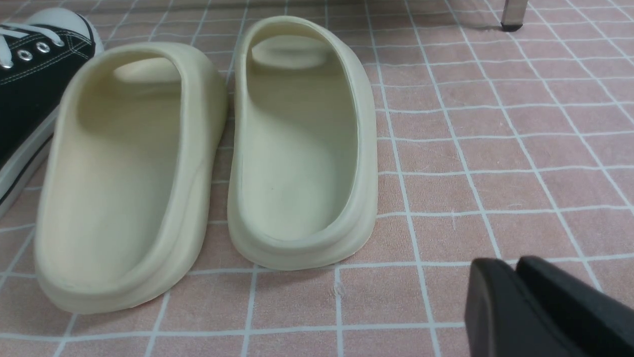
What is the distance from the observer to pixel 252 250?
0.878 feet

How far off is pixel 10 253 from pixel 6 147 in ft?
0.276

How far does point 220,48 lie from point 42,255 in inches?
11.84

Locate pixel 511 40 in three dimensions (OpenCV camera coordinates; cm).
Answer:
(20.3, -14.4, 47.6)

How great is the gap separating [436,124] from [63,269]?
0.283 m

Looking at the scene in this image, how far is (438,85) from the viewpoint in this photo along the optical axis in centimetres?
41.8

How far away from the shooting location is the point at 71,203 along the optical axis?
29.2 centimetres

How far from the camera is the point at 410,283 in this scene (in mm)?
265

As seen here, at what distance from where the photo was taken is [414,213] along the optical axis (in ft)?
0.998

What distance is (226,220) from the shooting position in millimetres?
310

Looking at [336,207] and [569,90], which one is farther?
[569,90]

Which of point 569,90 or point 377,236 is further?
point 569,90

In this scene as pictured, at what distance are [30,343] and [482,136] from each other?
0.331 metres

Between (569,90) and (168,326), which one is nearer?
(168,326)

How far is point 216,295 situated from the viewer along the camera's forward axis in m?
0.267

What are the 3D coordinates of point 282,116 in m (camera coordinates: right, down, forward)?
(-0.027, -0.049, 0.360)

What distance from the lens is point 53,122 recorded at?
37.5cm

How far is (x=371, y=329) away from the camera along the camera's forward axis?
246 mm

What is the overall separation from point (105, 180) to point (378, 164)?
0.635 feet

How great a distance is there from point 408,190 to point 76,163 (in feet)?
0.743

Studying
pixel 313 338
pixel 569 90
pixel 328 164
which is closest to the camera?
pixel 313 338

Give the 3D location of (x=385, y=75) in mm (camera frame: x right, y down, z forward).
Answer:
(65, -98, 435)

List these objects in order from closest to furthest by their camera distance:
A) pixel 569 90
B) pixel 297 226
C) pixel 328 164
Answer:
pixel 297 226
pixel 328 164
pixel 569 90
